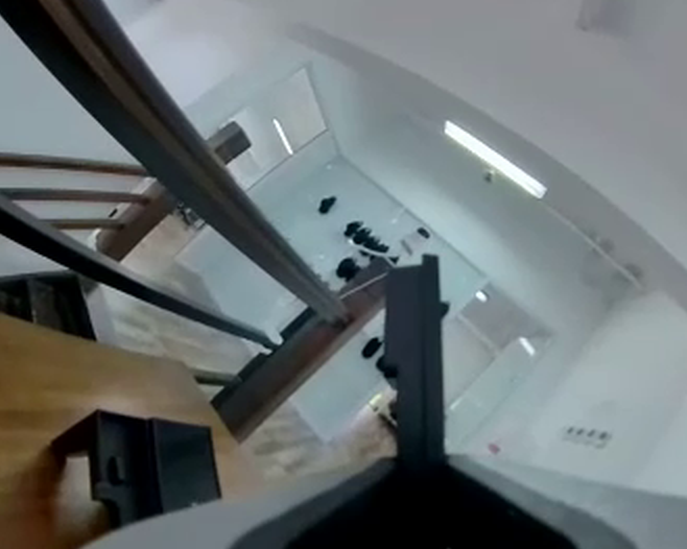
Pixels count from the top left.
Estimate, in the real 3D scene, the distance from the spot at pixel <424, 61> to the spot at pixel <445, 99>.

The distance is about 0.315 m.

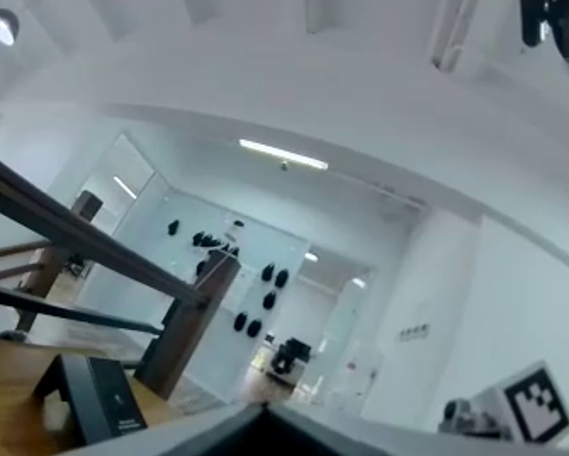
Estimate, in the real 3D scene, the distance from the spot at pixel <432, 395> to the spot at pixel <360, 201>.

The distance is about 3.006 m.

